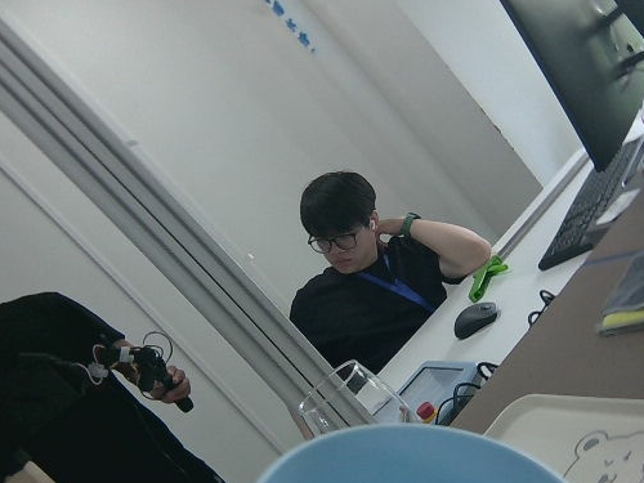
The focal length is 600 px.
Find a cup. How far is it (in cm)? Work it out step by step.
Pixel: (352, 384)
Opposite edges: (300, 402), (393, 389)
Size in pixels = sqrt((393 - 300)^2 + (402 - 389)^2) = 94 px
Real size ≈ 7.6 cm
Distance from the camera = focal length * real size / size in pixels = 600 * 7.6 / 94 = 48.5 cm
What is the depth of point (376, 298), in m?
1.59
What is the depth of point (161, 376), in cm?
129.6
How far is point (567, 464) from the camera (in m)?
0.52
